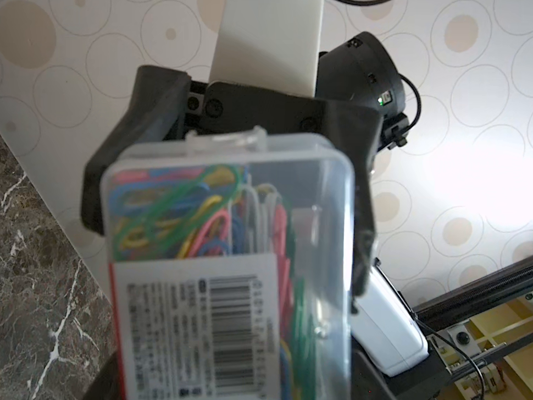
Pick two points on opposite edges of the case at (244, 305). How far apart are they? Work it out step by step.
True size ≈ 4.5 cm
Endpoints: (114, 318), (349, 295)
Size in the image = √((349 - 114)² + (318 - 295)²) = 236 px
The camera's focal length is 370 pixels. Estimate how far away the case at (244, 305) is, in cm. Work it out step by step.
Depth = focal length × true size / size in the image = 370 × 4.5 / 236 = 7.1 cm
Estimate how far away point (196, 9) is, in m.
0.628
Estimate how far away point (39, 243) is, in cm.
58.5
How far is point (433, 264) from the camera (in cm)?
74.6
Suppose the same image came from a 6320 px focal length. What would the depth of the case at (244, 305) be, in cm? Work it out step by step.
Depth = focal length × true size / size in the image = 6320 × 4.5 / 236 = 120.5 cm
